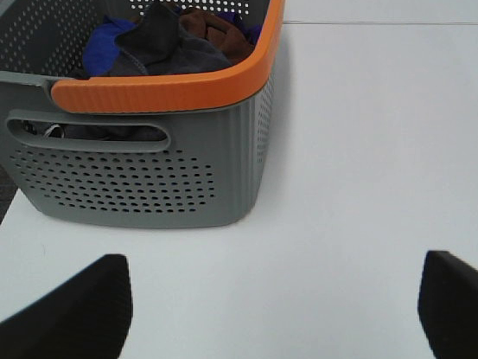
The sideways correction needed to align the end effector with the grey perforated basket at column 148, row 172 is 10.2 centimeters to the left.
In the plane perpendicular to the gripper's axis, the tool must move to align with the towel at column 164, row 41 by 11.4 centimeters to the left and 3.9 centimeters up.
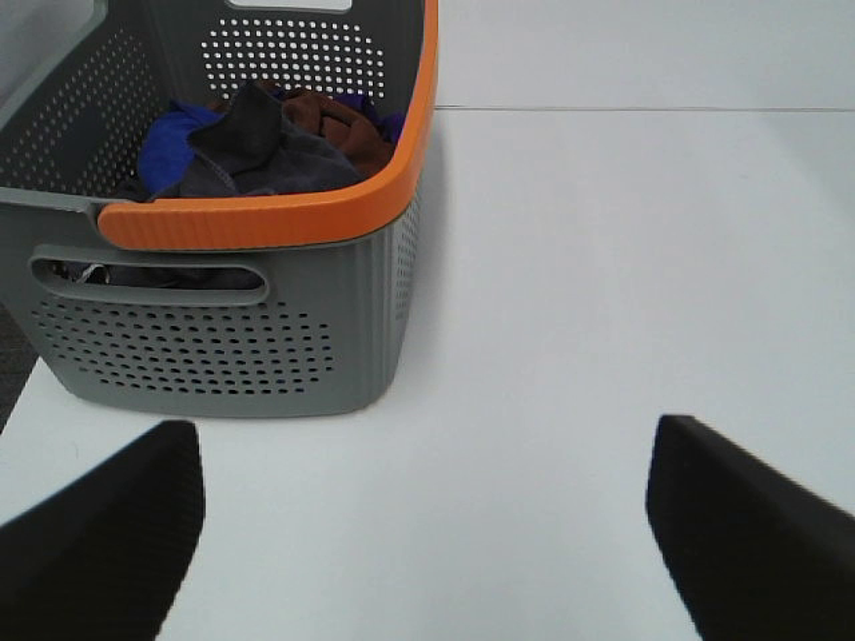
The sideways correction needed to align the end effector with the towel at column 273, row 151 is 11.1 centimeters to the left.
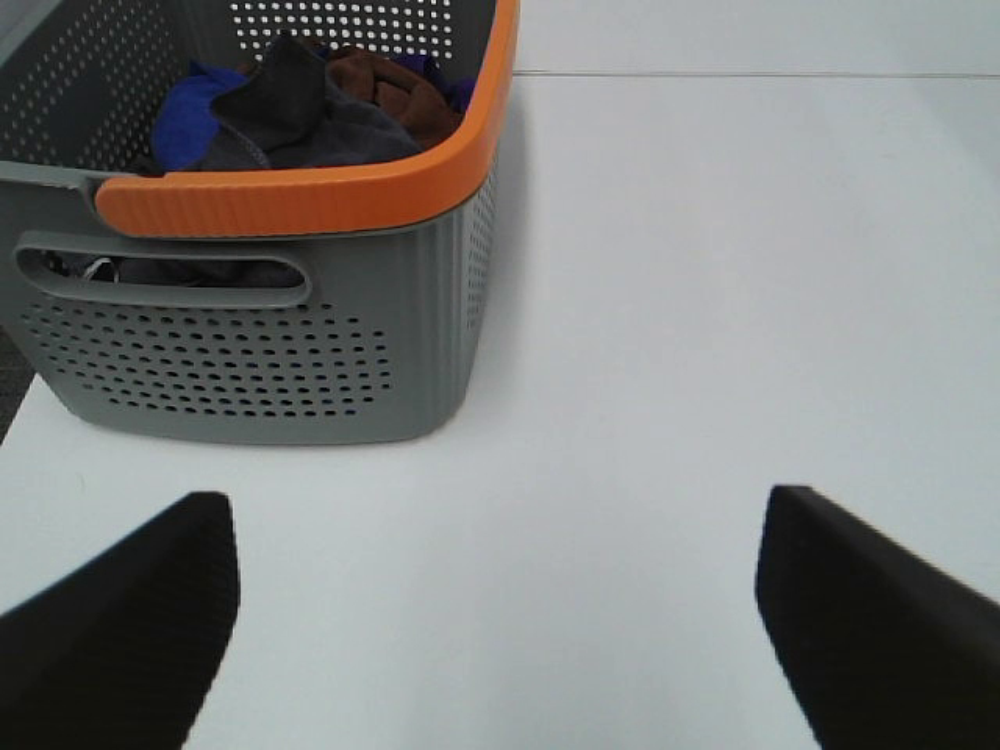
The sideways correction needed to align the end effector with the dark charcoal-grey towel at column 305, row 117 is 11.1 centimeters to the left.
